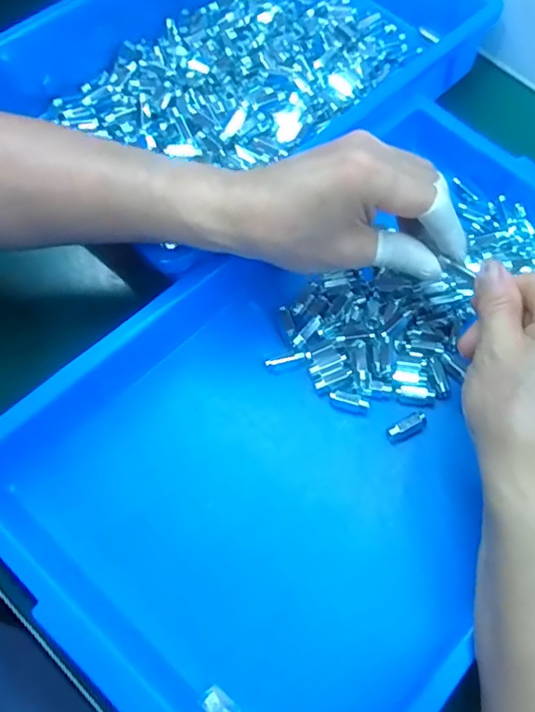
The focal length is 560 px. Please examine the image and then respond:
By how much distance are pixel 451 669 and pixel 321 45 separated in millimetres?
488

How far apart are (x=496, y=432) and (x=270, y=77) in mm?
347

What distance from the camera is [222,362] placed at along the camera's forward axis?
15.92 inches

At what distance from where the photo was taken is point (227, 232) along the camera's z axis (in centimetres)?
33.2

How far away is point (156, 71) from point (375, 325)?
0.283m

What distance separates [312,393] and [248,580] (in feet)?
0.416

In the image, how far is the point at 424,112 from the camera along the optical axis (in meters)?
0.432

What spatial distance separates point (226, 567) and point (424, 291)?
229 millimetres

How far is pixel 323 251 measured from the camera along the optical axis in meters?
0.328

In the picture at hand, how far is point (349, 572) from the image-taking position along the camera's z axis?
12.90 inches

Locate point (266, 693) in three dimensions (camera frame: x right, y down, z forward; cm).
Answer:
(0.5, 18.9, 30.2)

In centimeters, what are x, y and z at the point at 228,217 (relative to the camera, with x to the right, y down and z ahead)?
(-1.2, -7.2, 32.6)

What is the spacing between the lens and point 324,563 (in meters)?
0.336

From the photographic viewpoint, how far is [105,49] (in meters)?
0.527

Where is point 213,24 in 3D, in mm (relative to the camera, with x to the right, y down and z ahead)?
(-29, -277, 529)

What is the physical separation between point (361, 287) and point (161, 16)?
30.3 cm

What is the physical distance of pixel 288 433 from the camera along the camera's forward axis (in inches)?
14.91

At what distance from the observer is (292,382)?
15.31 inches
